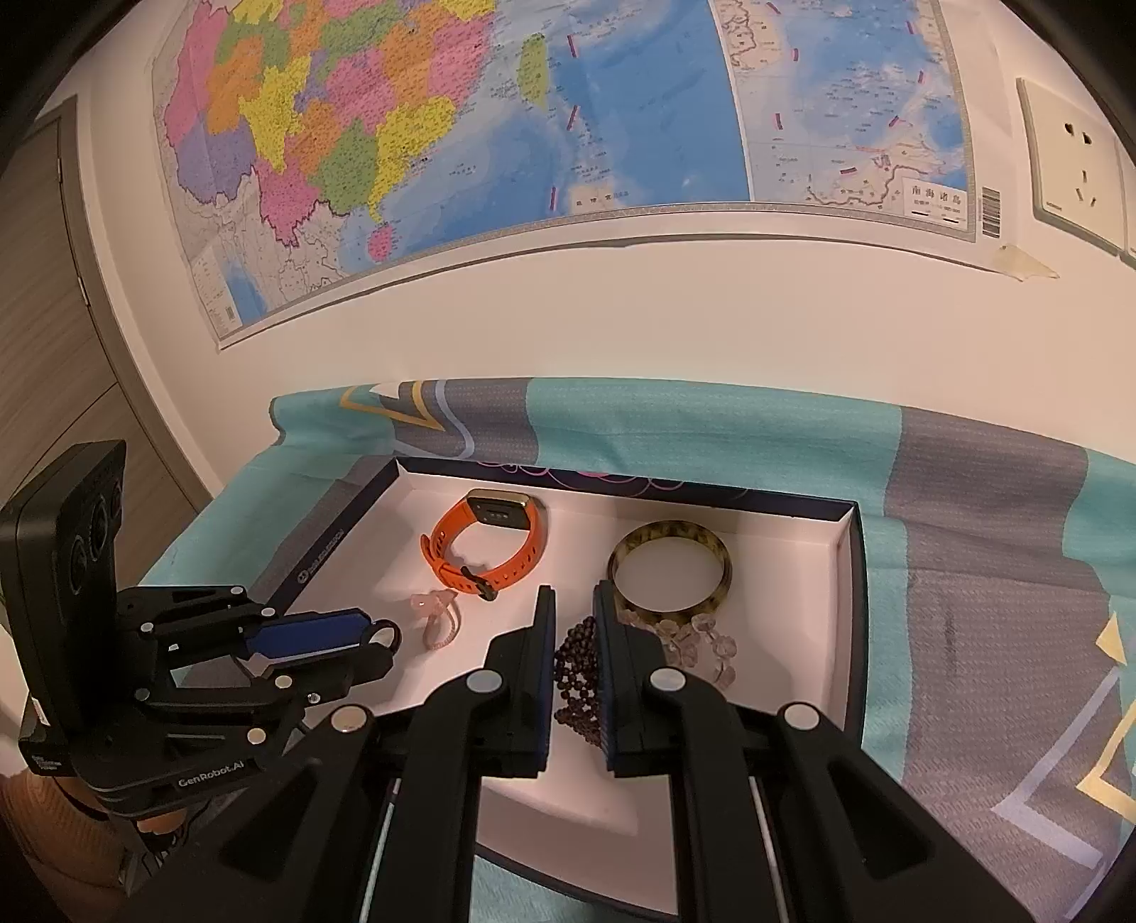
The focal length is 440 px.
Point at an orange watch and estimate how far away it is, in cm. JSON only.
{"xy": [495, 508], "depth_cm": 25.0}
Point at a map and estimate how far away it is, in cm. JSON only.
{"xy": [498, 135], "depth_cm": 20.2}
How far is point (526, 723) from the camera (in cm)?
7.1
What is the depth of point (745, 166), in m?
0.168
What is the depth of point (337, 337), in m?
0.388
